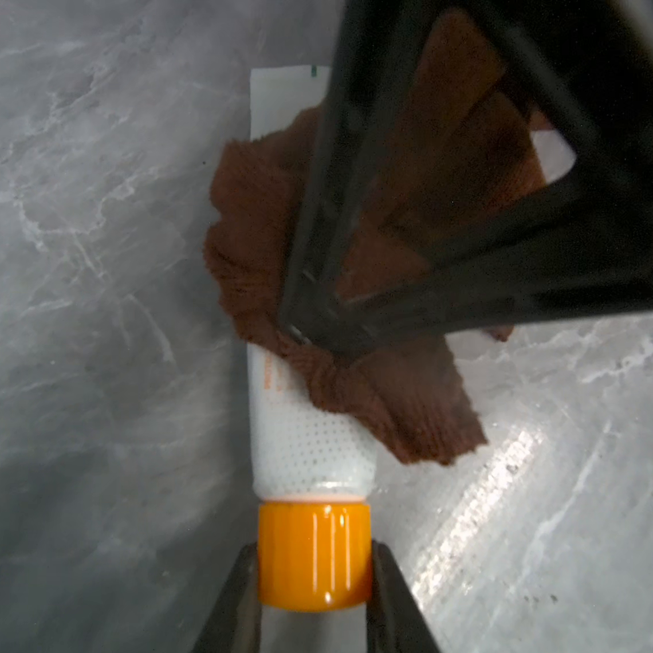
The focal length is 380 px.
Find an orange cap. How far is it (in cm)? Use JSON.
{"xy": [314, 538], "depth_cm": 8.8}
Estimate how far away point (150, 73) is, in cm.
15.4
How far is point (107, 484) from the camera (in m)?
0.117
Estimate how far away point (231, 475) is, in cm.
11.9
